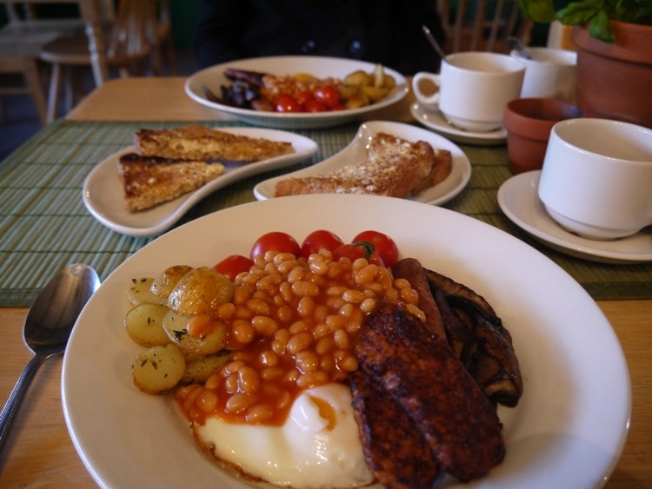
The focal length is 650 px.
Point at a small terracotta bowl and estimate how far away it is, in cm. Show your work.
Pixel: (533, 129)
Endpoints: (509, 170), (553, 98)
Size in the image = sqrt((553 - 509)**2 + (170 - 98)**2) = 84 px
Physical size ~ 8.1 cm
Depth = focal length * physical size / size in the image = 650 * 8.1 / 84 = 62.7 cm
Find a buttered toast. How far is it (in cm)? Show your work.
Pixel: (379, 171)
Endpoints: (275, 190), (450, 157)
Size in the image = sqrt((450 - 275)**2 + (190 - 157)**2) = 178 px
Physical size ~ 16.4 cm
Depth = focal length * physical size / size in the image = 650 * 16.4 / 178 = 59.9 cm
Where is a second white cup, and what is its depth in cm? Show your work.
Pixel: (472, 89)
Endpoints: (416, 99), (522, 79)
Size in the image = sqrt((522 - 416)**2 + (99 - 79)**2) = 108 px
Physical size ~ 11.4 cm
Depth = focal length * physical size / size in the image = 650 * 11.4 / 108 = 68.6 cm
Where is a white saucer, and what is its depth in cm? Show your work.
Pixel: (454, 131)
Endpoints: (410, 113), (502, 143)
Size in the image = sqrt((502 - 410)**2 + (143 - 113)**2) = 97 px
Physical size ~ 10.6 cm
Depth = focal length * physical size / size in the image = 650 * 10.6 / 97 = 71.0 cm
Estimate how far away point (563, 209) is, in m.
0.52
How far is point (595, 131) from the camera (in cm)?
54.7
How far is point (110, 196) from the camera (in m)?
0.59
